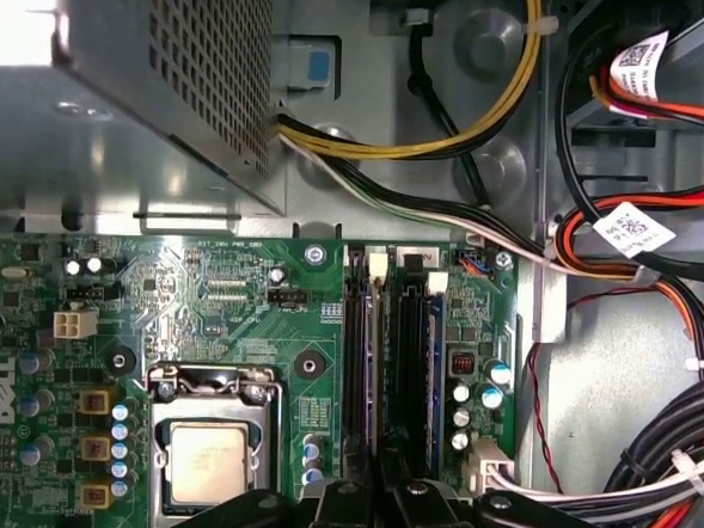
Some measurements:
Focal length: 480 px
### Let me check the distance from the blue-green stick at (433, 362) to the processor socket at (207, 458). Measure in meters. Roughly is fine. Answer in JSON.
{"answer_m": 0.09}

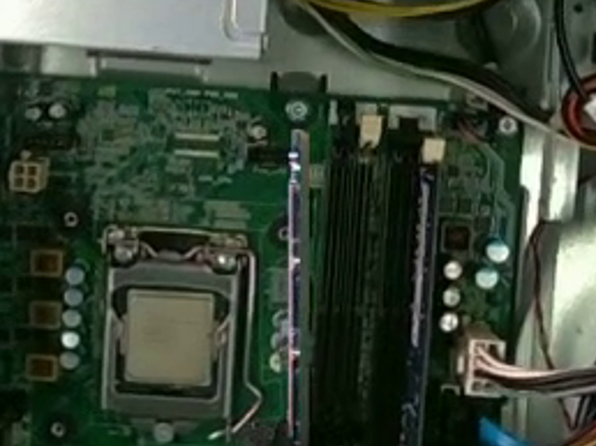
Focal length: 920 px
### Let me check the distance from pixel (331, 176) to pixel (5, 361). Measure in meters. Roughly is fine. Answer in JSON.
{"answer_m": 0.13}

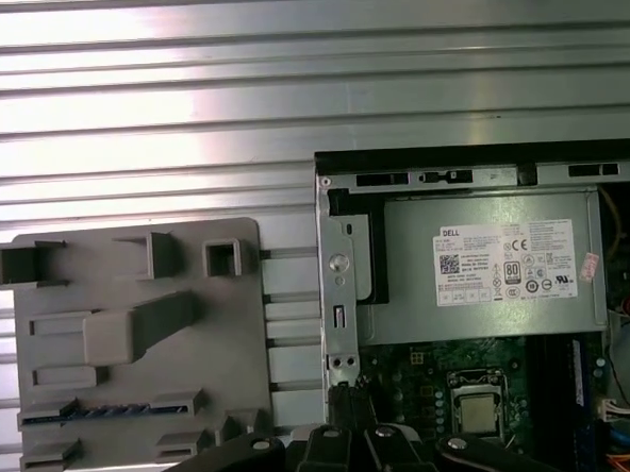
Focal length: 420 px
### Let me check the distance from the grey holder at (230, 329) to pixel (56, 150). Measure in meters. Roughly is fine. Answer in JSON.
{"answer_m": 0.23}

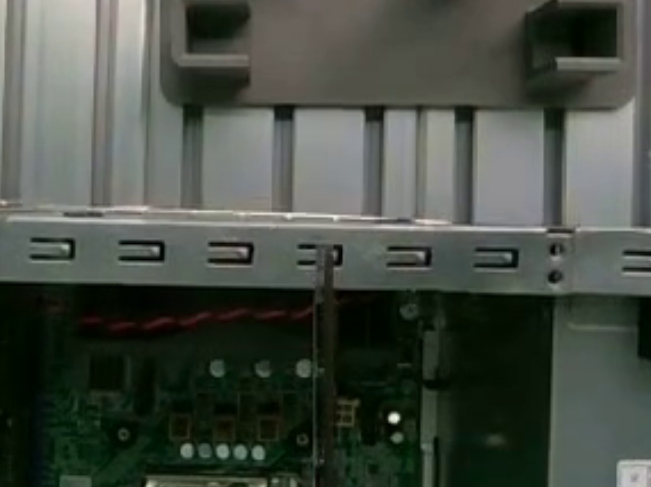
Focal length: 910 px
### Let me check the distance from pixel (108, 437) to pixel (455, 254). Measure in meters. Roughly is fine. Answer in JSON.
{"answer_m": 0.21}

